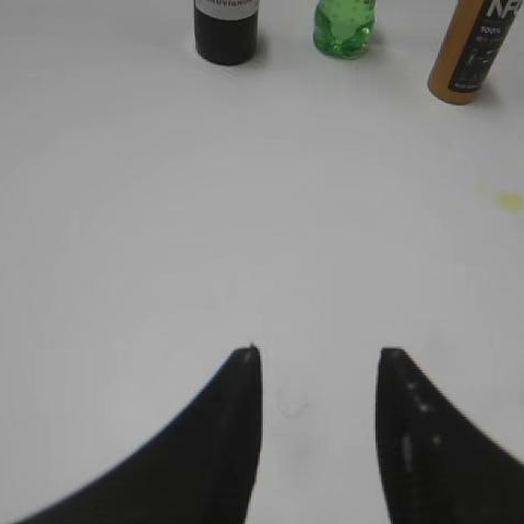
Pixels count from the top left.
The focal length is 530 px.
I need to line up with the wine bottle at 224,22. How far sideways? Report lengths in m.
left 0.080 meters
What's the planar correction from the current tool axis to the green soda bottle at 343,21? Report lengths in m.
right 0.025 meters; up 0.093 meters
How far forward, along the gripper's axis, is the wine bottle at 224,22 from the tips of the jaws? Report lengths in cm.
40.6 centimeters
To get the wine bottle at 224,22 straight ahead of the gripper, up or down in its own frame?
up
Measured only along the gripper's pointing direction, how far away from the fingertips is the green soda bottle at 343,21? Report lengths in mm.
436 millimeters
